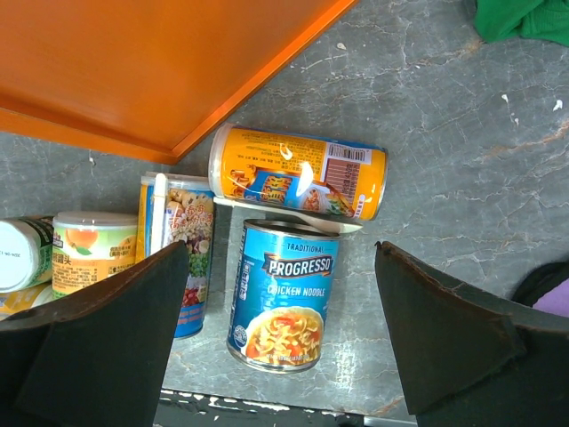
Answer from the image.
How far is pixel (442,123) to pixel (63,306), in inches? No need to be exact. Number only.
13

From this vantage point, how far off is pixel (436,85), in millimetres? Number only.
325

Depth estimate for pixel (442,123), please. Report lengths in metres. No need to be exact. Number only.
0.33

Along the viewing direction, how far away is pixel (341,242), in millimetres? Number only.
342

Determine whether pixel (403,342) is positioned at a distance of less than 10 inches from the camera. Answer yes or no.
Yes.

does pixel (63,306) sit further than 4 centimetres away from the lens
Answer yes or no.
Yes.

